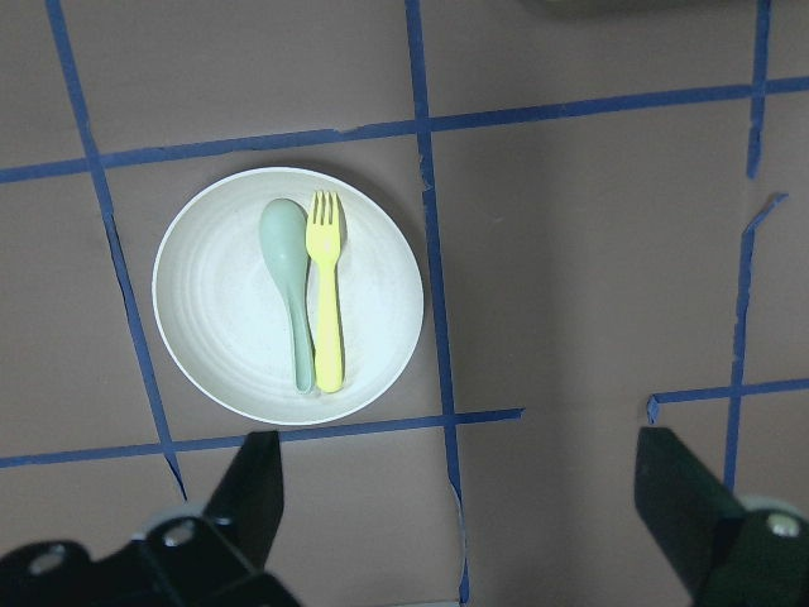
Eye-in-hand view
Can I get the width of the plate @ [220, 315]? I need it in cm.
~20 centimeters

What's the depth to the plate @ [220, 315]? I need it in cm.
~46 centimeters

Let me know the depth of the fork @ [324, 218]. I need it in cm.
~43 centimeters

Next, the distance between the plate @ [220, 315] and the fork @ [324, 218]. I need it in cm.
~12 centimeters

